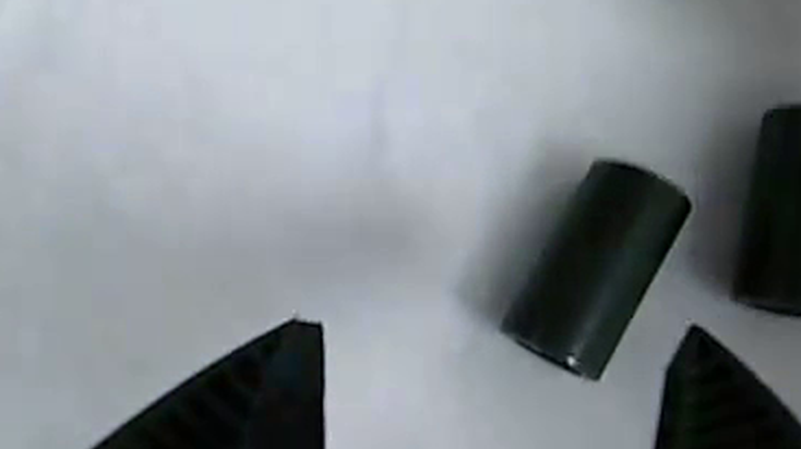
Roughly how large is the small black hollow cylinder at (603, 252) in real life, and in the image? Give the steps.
Actual size ≈ 3.3 cm
Opposite edges: (546, 359), (647, 173)
Size in pixels = √((647 − 546)² + (359 − 173)²) = 212 px
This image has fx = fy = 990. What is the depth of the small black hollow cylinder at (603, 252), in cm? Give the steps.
Distance from the camera = focal length × actual size / size in pixels = 990 × 3.3 / 212 = 15.4 cm
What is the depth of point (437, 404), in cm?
16.2
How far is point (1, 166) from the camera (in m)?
0.163
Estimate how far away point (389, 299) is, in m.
0.163
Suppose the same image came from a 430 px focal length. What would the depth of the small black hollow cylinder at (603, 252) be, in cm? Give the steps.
Distance from the camera = focal length × actual size / size in pixels = 430 × 3.3 / 212 = 6.7 cm
